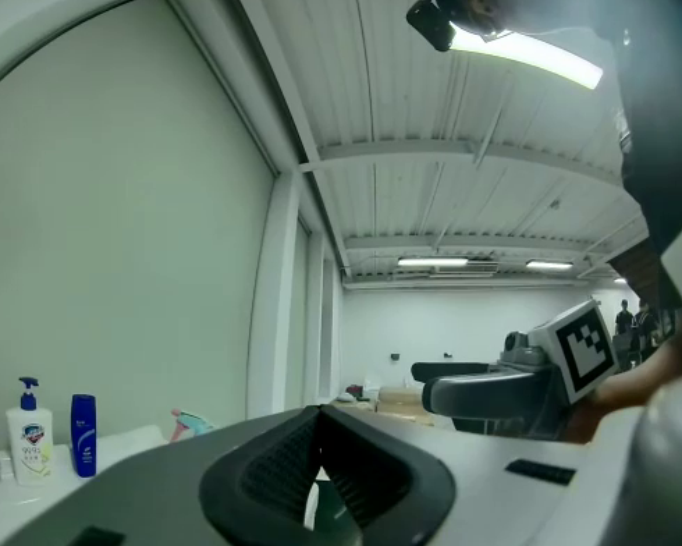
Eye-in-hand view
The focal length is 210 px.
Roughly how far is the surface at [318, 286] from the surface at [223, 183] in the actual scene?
1.66 metres.
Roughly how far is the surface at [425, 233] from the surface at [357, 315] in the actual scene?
2.20 metres.
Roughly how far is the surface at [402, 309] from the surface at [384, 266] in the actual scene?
1.01 metres.
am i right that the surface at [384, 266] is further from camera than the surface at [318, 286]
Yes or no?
Yes.
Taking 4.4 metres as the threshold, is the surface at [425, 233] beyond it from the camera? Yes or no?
No.
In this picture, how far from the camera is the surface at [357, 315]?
4.52 metres.
